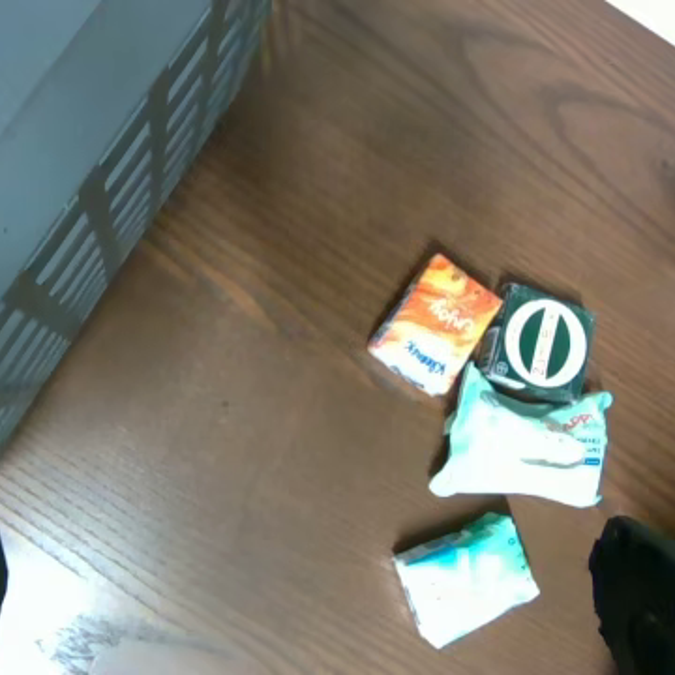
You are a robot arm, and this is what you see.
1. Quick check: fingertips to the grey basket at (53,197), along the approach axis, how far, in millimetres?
Approximately 38 millimetres.
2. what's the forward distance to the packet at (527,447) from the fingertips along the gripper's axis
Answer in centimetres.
About 22.9 centimetres, forward only.
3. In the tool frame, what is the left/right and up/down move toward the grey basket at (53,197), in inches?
You'd move 1.7 inches to the left and 1.9 inches up.
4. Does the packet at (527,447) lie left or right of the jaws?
I'm going with right.
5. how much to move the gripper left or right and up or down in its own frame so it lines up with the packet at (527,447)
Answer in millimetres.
Aligning the claw with the packet at (527,447) in the gripper's frame takes 141 millimetres to the right and 147 millimetres down.
